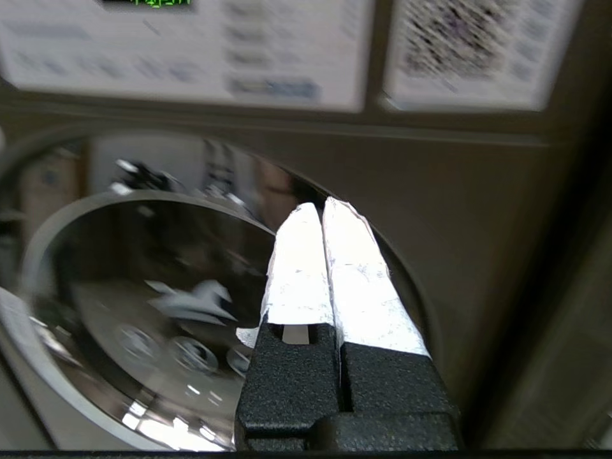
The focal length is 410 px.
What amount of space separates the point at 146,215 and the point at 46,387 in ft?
1.393

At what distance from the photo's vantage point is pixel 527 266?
395mm

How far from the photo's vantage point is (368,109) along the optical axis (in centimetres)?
30.5

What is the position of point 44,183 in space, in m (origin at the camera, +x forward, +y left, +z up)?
(0.393, 0.260, 0.046)

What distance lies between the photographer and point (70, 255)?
0.450 m

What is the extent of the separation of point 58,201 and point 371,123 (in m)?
0.319

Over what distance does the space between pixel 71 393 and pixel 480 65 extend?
25.99 inches

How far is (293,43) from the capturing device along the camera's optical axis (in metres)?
0.284

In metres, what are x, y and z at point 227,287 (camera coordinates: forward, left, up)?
(0.445, 0.086, -0.063)

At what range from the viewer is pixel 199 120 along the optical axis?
32.7 centimetres

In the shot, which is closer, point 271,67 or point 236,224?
point 271,67

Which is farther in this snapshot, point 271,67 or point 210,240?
point 210,240

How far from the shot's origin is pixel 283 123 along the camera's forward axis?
12.58 inches

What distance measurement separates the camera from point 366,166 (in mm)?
332

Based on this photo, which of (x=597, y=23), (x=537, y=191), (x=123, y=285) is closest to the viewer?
(x=597, y=23)

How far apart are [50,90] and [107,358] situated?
14.92 inches

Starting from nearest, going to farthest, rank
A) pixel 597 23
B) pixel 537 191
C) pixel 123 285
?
pixel 597 23, pixel 537 191, pixel 123 285

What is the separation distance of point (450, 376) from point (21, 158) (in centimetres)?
51.0

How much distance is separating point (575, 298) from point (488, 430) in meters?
0.241

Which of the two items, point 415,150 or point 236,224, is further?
point 236,224

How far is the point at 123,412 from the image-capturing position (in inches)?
23.77

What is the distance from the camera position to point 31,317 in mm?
518

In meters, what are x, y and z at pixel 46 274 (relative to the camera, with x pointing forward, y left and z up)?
(0.473, 0.310, -0.054)
